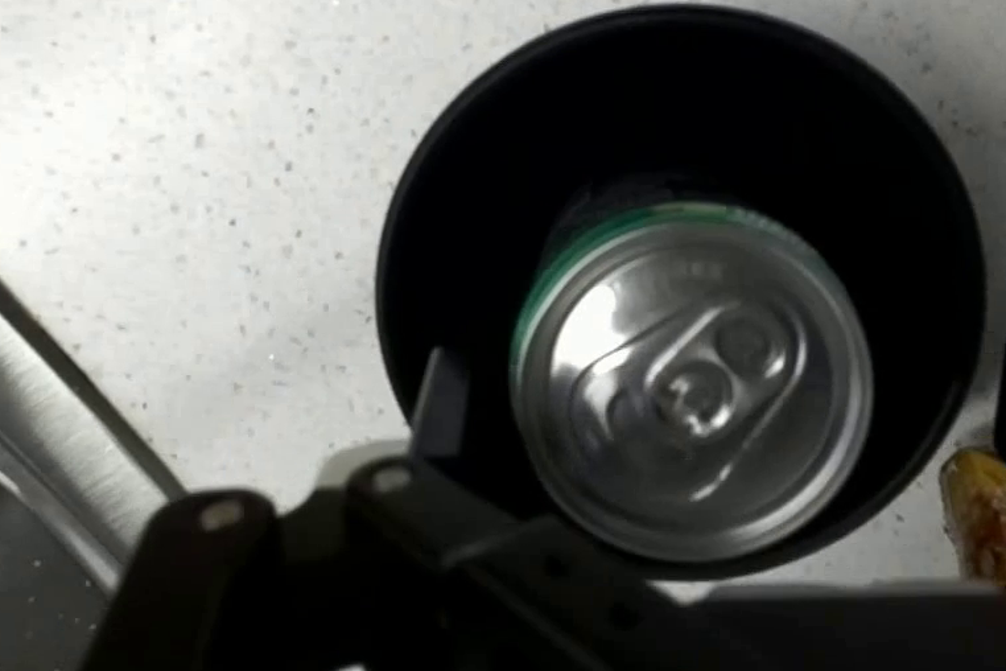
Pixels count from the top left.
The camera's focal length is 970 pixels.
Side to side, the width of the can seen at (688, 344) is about 5.8 centimetres.
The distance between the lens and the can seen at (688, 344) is 15.5 centimetres.
